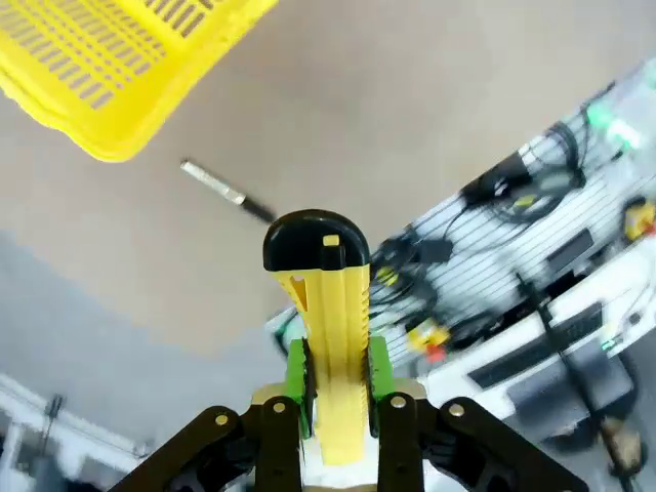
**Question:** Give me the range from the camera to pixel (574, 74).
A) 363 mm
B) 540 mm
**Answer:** A

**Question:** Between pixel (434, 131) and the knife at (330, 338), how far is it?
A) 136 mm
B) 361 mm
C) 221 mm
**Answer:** B

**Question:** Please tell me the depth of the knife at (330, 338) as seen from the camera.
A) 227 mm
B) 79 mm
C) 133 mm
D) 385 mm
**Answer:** C

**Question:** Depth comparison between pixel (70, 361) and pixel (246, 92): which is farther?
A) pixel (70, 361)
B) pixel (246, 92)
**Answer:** A

